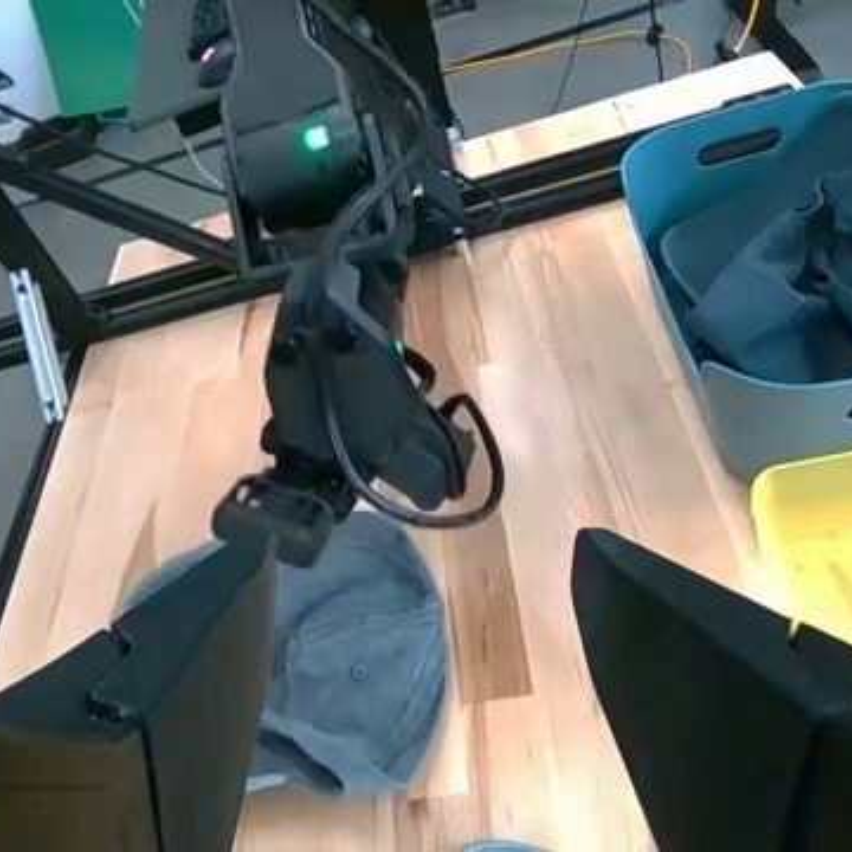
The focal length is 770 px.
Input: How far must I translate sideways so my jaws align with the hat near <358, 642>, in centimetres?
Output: left 1.6 centimetres
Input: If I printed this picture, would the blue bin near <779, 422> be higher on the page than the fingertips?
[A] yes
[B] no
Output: A
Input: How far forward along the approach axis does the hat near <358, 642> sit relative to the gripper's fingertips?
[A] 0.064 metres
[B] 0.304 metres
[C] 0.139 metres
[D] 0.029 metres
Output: B
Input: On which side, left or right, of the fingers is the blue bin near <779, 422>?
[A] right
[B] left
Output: A
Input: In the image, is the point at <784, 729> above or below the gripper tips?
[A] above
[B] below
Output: B
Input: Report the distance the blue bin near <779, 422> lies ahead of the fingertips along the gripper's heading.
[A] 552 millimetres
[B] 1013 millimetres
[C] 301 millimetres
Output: C
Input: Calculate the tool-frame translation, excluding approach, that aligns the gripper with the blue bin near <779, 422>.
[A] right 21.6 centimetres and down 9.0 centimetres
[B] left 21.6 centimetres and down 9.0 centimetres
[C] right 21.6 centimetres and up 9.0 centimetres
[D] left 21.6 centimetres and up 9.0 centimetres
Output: A
